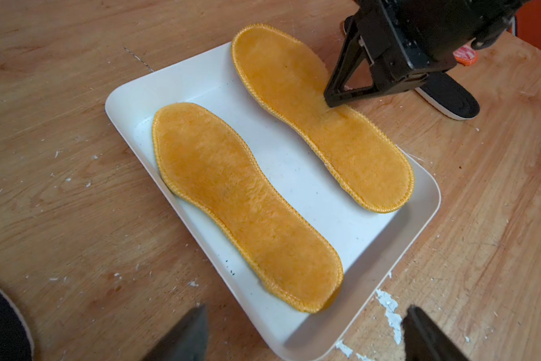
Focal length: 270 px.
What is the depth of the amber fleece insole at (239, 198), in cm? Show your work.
Actual size ≈ 23.3 cm
Endpoints: (156, 113), (333, 294)
Size in the image = √((333 − 156)² + (294 − 113)²) = 253 px
Distance = focal length × actual size / size in the image = 270 × 23.3 / 253 = 24.9 cm
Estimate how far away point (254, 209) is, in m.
0.23
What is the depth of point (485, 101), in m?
0.39
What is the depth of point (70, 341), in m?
0.18
